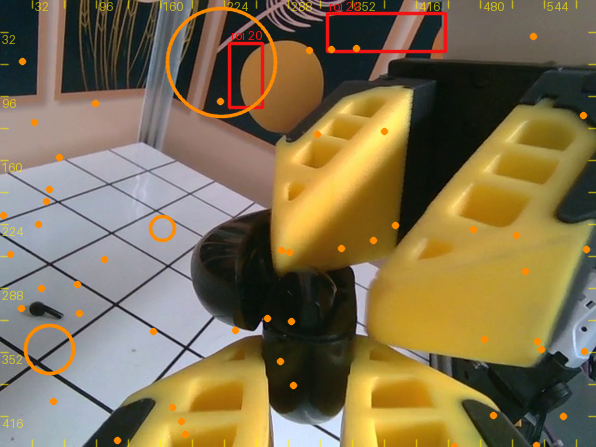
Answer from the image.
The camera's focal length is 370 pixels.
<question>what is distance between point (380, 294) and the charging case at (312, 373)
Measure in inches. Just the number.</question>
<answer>1</answer>
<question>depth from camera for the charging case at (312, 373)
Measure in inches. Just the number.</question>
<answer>3</answer>
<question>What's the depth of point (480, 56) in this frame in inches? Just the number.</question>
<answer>5</answer>
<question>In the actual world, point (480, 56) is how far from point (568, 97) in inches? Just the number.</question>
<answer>2</answer>
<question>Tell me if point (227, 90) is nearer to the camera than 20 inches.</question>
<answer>no</answer>
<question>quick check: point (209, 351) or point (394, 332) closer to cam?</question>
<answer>point (394, 332)</answer>
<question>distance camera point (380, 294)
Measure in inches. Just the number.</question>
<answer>3</answer>
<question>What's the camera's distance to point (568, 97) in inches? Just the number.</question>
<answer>3</answer>
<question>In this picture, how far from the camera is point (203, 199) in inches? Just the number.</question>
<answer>28</answer>
